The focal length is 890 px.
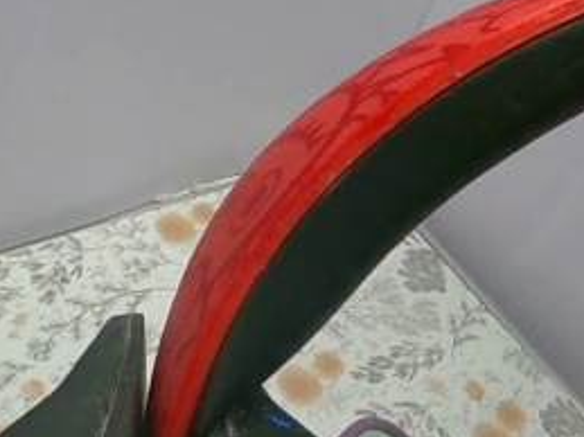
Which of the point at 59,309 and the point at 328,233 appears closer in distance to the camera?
the point at 328,233

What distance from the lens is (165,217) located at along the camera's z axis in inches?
34.71

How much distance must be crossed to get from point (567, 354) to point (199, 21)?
1.631 feet

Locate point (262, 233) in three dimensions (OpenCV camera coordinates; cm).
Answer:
(-0.4, 0.2, 10.3)

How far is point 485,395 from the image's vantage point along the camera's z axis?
33.56 inches

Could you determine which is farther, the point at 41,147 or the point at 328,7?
the point at 328,7

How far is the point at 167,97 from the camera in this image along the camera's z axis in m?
0.809

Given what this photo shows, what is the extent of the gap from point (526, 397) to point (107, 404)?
0.817m

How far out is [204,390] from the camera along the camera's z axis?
0.337 feet

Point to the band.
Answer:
(445, 73)

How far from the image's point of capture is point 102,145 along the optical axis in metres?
0.800

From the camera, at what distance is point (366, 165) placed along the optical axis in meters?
0.103

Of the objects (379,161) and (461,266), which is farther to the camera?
(461,266)

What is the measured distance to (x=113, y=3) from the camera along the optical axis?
2.257ft

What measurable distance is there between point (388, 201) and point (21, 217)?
0.745 m

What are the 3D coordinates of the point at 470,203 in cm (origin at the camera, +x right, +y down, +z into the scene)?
(18.8, -1.5, 98.1)

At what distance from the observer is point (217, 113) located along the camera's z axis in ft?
2.852
